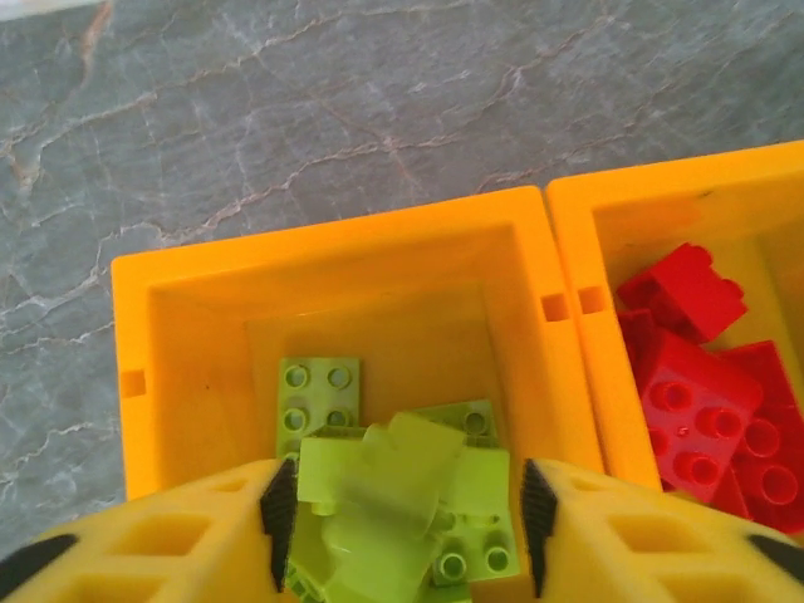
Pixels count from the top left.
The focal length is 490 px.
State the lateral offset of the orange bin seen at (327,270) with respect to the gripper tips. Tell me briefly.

Something like 2.4 centimetres left.

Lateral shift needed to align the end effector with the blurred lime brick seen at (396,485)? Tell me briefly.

I'd say 0.4 centimetres left.

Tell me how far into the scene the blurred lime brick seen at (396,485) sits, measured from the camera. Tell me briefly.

Roughly 14.8 centimetres from the viewpoint.

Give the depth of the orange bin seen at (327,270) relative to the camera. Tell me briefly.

Its depth is about 14.3 centimetres.

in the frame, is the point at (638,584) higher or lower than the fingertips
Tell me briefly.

In the frame, the point at (638,584) appears lower than the fingertips.

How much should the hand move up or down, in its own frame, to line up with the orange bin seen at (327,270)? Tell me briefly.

Moving 1.7 centimetres up aligns it.

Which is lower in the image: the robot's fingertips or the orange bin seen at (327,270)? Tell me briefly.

In the image, the robot's fingertips appear lower than the orange bin seen at (327,270).

